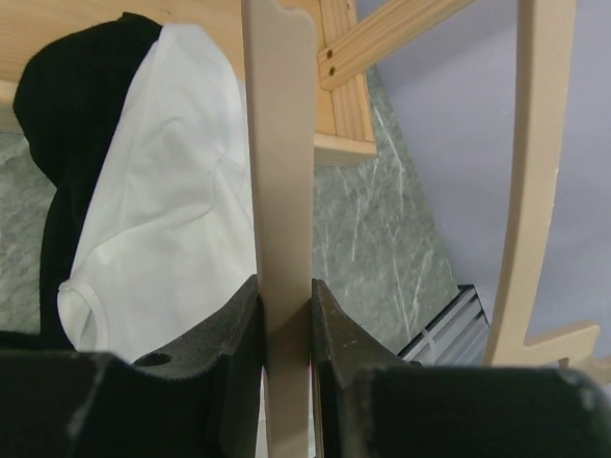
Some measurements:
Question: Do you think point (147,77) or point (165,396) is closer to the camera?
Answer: point (165,396)

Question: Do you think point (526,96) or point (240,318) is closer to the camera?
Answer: point (240,318)

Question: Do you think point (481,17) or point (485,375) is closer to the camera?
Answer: point (485,375)

